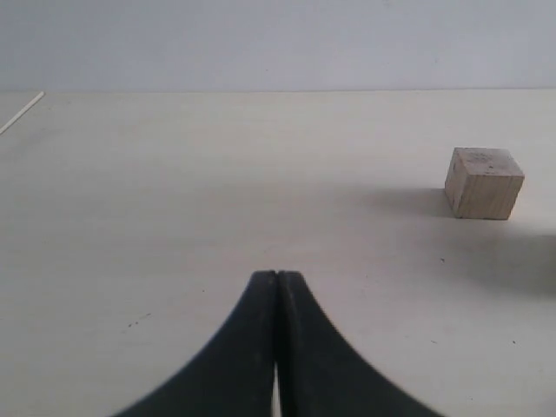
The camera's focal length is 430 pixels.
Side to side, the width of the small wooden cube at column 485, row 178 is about 2.7 inches.
